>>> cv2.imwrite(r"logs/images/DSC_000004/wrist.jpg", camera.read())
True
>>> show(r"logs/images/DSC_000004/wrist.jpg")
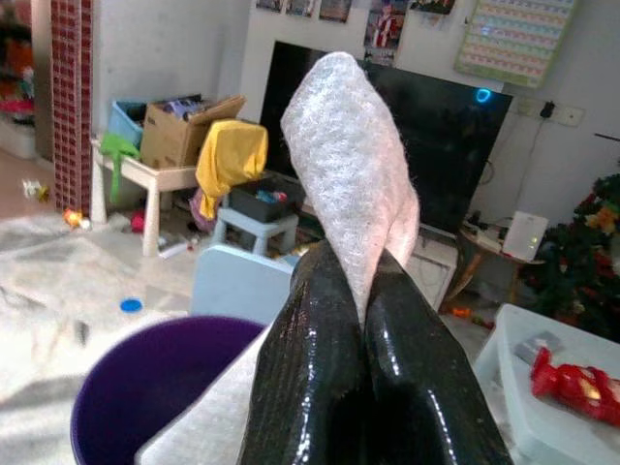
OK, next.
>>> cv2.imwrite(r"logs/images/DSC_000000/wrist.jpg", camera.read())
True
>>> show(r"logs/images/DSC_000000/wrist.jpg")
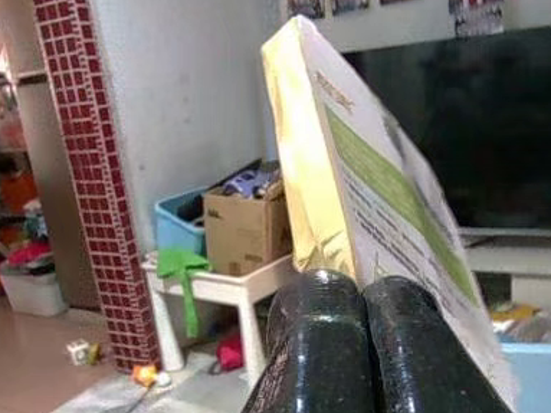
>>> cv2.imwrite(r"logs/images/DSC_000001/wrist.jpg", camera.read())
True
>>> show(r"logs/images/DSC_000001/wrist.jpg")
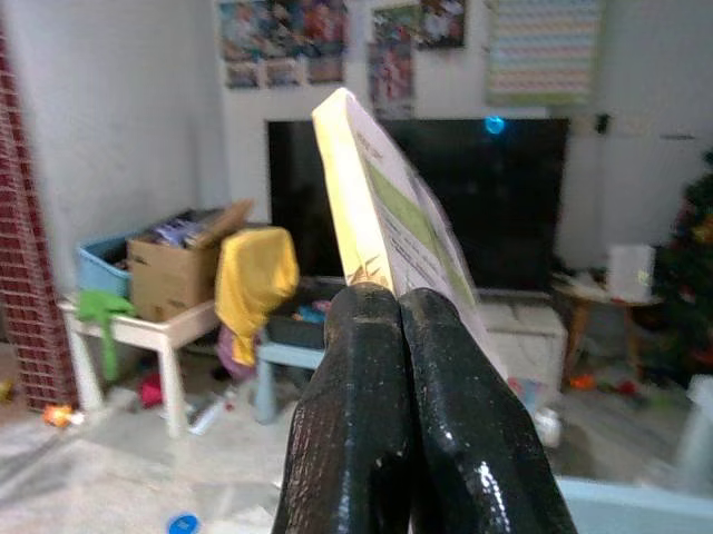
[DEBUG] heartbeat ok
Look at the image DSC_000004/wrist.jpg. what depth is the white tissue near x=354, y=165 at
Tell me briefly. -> Maybe 7.4 centimeters.
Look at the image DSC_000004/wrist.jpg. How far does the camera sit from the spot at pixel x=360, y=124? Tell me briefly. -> 7.8 centimeters from the camera.
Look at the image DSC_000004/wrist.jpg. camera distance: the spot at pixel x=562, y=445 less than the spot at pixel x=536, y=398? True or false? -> True
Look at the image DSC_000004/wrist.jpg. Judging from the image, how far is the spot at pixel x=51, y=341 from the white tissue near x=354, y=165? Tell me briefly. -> Somewhere around 138.8 centimeters.
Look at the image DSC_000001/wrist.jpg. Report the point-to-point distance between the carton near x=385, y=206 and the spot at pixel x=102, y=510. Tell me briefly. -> Looks like 138.2 centimeters.
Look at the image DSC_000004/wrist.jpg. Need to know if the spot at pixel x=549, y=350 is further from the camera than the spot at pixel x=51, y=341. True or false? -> False
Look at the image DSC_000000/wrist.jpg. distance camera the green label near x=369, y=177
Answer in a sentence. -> The depth is 13.2 centimeters.
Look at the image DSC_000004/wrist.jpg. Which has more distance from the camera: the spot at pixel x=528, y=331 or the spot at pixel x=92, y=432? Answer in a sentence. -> I think the spot at pixel x=528, y=331.
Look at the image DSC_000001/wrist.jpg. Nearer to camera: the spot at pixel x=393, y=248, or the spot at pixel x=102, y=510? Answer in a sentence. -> Pretty sure it's the spot at pixel x=393, y=248.
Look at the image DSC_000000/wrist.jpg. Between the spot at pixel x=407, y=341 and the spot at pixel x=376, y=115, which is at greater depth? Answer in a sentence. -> The spot at pixel x=376, y=115 is further.
